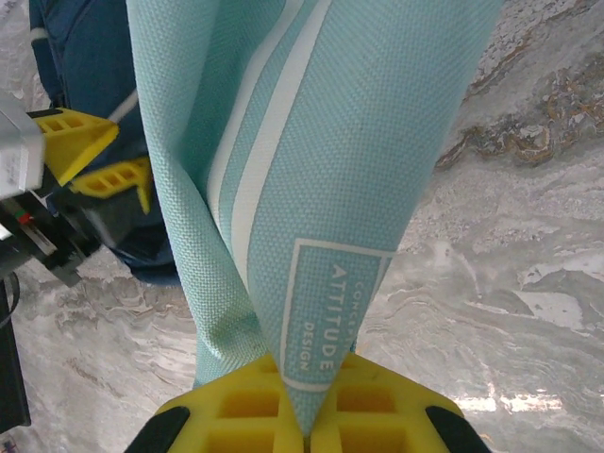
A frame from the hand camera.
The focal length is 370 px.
Range to the spot at pixel (433, 79)?
A. 6.0cm
B. 12.0cm
C. 3.0cm
D. 1.5cm

A.

Camera distance of the spot at pixel (581, 188)?
A. 20.6cm
B. 5.4cm
C. 8.4cm
D. 13.2cm

A.

How much further from the camera does the spot at pixel (128, 127) appear to be than the pencil case at (311, 142)?
A. 205.6cm
B. 22.9cm
C. 98.9cm
D. 47.6cm

B.

what is distance of the spot at pixel (409, 209) to the camera
A. 3.7cm
B. 6.4cm

B.

Distance of the spot at pixel (25, 159) relative to the pencil case at (311, 142)?
A. 7.9cm
B. 2.4cm
C. 14.3cm
D. 4.3cm

C.

